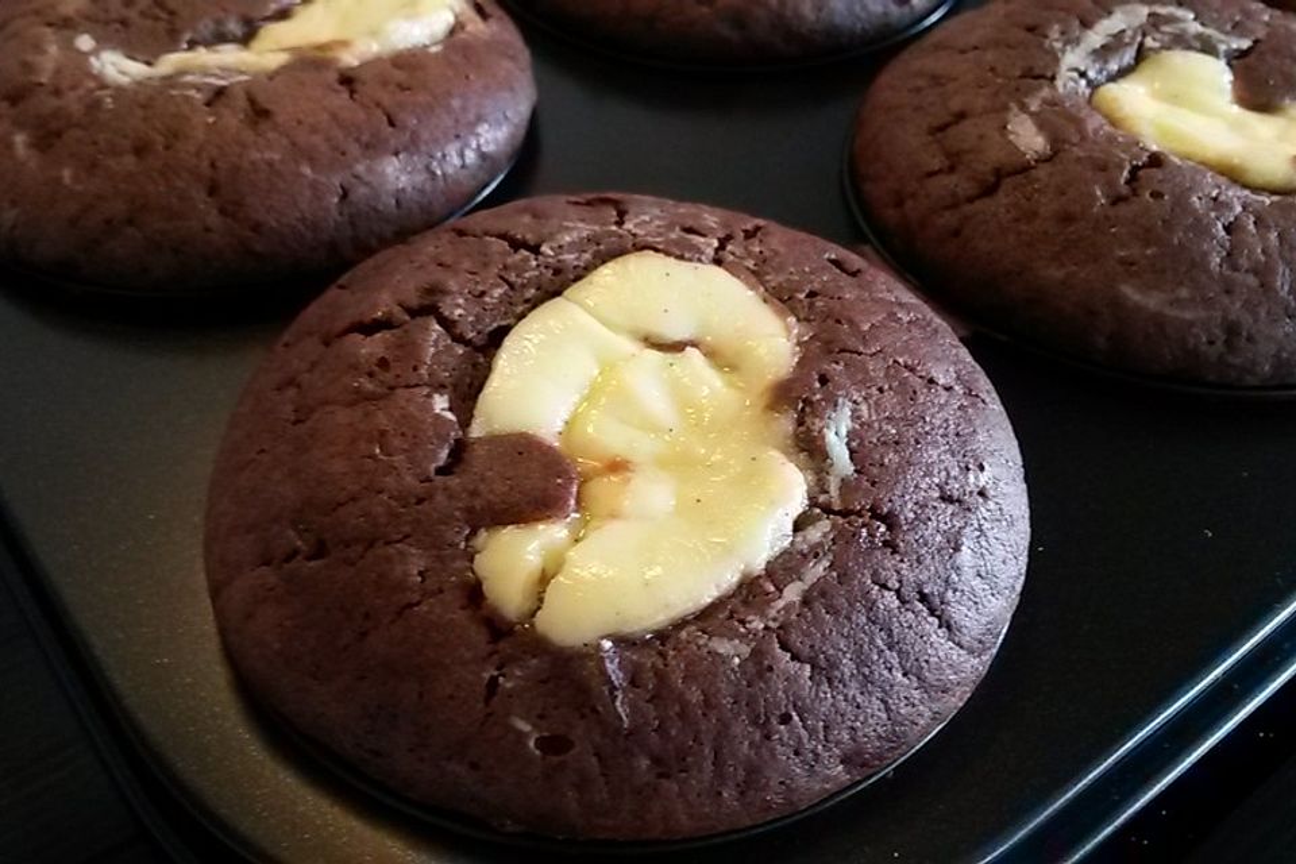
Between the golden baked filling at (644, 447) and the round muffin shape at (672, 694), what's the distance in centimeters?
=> The 3D distance between the golden baked filling at (644, 447) and the round muffin shape at (672, 694) comes to 2.6 cm.
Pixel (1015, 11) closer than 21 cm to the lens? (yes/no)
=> No
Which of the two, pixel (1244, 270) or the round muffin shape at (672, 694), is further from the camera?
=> Out of pixel (1244, 270) and the round muffin shape at (672, 694), the one further from the camera is pixel (1244, 270).
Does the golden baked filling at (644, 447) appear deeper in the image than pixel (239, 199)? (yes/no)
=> No
